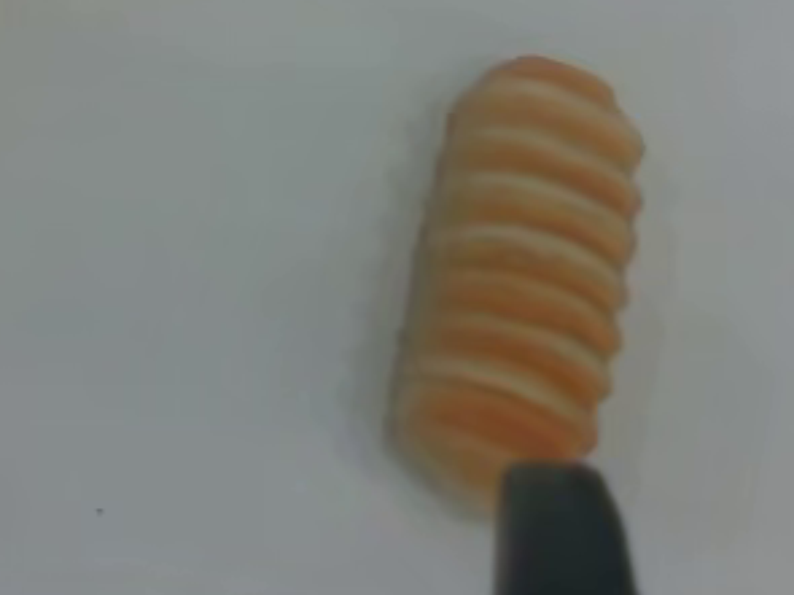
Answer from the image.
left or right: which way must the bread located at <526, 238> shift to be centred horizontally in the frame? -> Left.
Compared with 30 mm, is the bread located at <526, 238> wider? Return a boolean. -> True
